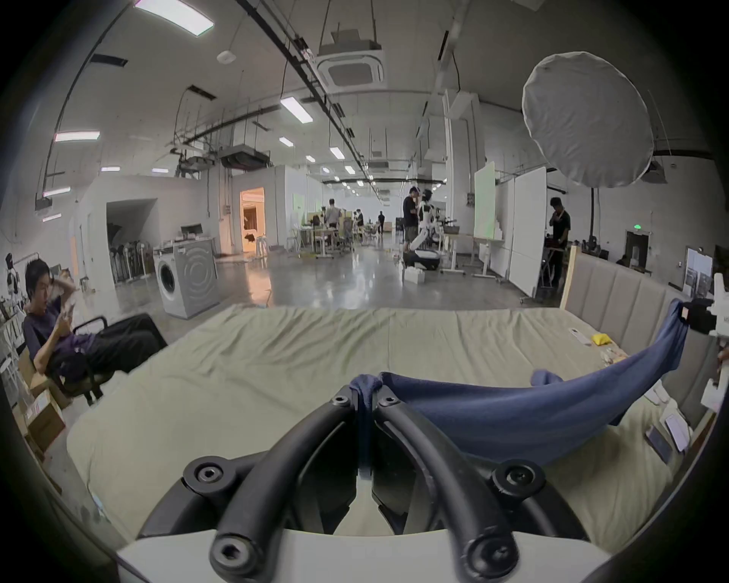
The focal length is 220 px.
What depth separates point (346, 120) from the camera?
5.72 m

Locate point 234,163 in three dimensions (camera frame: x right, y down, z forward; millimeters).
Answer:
(-4084, -4037, 5177)

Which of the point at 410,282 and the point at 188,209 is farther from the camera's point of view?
the point at 188,209

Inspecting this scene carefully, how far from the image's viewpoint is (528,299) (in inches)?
97.71

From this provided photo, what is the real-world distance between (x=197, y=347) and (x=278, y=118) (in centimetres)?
732.3

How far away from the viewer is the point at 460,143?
15.426 feet

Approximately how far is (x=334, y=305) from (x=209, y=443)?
7.057 feet

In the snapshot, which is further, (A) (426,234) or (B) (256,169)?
(B) (256,169)

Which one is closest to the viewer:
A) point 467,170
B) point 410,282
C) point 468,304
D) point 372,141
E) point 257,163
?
point 468,304

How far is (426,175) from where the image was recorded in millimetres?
6464

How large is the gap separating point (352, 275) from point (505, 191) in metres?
3.20

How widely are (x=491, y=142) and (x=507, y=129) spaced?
0.99 metres

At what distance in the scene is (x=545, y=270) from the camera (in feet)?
10.61

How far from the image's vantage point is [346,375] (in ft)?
1.90

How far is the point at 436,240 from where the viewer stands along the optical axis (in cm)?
435.3

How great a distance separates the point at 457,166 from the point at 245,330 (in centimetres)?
623.5

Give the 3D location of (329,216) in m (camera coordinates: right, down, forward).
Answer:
(-1.040, -2.232, 6.062)

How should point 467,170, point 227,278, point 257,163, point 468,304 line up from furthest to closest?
point 257,163 → point 467,170 → point 227,278 → point 468,304

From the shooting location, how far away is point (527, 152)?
4813mm

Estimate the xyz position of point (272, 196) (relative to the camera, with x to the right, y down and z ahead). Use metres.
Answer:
(-3.069, -3.181, 6.303)

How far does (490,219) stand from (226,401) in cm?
427.6

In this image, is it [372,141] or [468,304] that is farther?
[372,141]

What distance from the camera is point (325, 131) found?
18.841 feet
